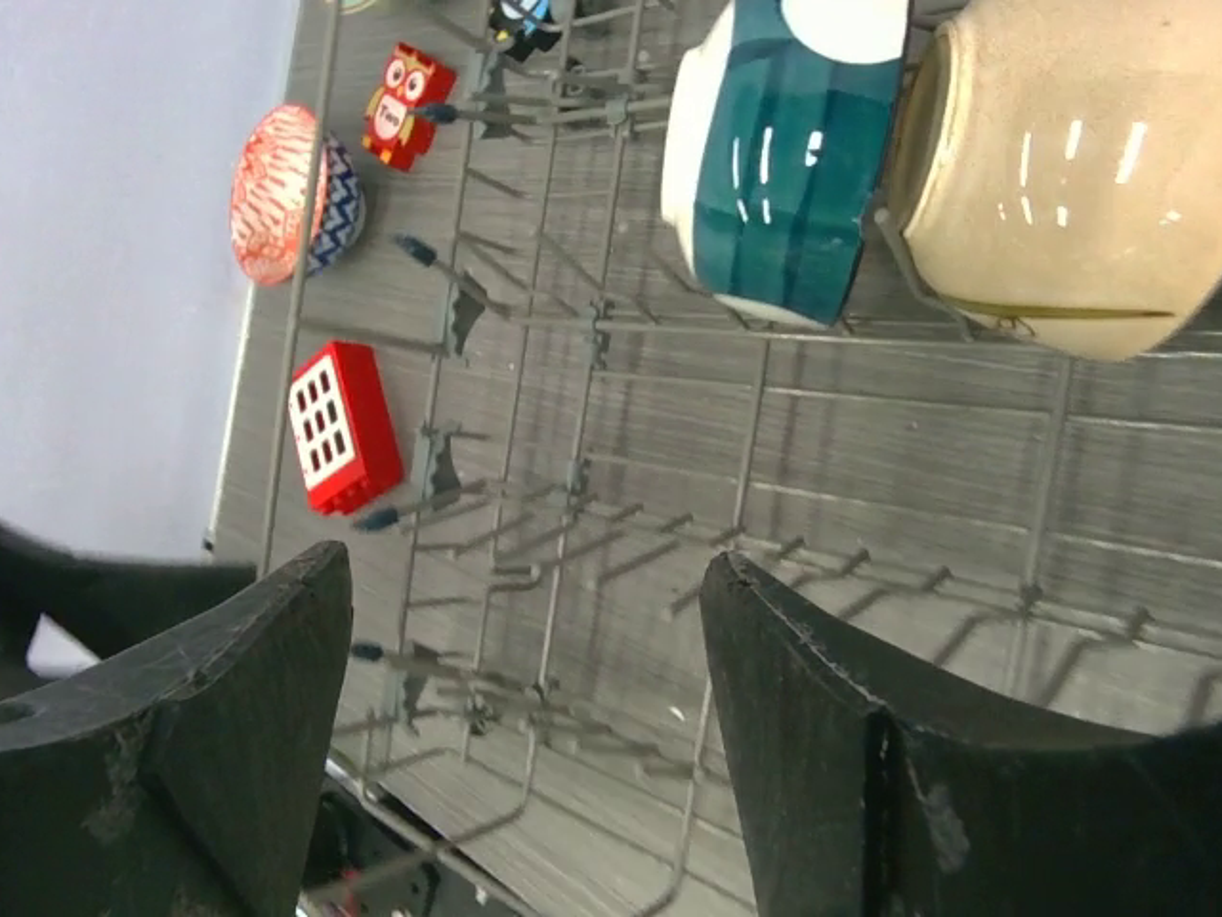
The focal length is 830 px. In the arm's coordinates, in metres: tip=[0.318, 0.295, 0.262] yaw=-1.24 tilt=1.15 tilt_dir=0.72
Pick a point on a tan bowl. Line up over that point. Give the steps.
Tan bowl: at (1100, 115)
Where the gripper would land: (921, 574)
Error right in the picture: about 0.083 m
Error up in the picture: about 0.115 m
Picture right, in the arm's axes = (cos(yaw), sin(yaw)) = (cos(-1.24), sin(-1.24)) = (0.325, -0.946)
Picture up, in the arm's axes = (-sin(yaw), cos(yaw)) = (0.946, 0.325)
Move = error right * picture right + error up * picture up = 0.083 * (0.325, -0.946) + 0.115 * (0.946, 0.325) = (0.136, -0.041) m
New position = tip + move = (0.318, 0.295) + (0.136, -0.041) = (0.454, 0.254) m
Length of the move = sqrt(0.136^2 + (-0.041)^2) = 0.142 m
Lined up before moving (within 0.02 m)? 0.142 >= 0.02, so no
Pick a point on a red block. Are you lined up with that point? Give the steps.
Red block: at (346, 444)
Where the gripper would land: (921, 574)
Error right in the picture: about -0.334 m
Error up in the picture: about 0.085 m
Picture right, in the arm's axes = (cos(yaw), sin(yaw)) = (cos(-1.24), sin(-1.24)) = (0.325, -0.946)
Picture up, in the arm's axes = (-sin(yaw), cos(yaw)) = (0.946, 0.325)
Move = error right * picture right + error up * picture up = -0.334 * (0.325, -0.946) + 0.085 * (0.946, 0.325) = (-0.028, 0.344) m
New position = tip + move = (0.318, 0.295) + (-0.028, 0.344) = (0.290, 0.639) m
Length of the move = sqrt((-0.028)^2 + 0.344^2) = 0.345 m
Lined up (within 0.02 m)? 0.345 >= 0.02, so no
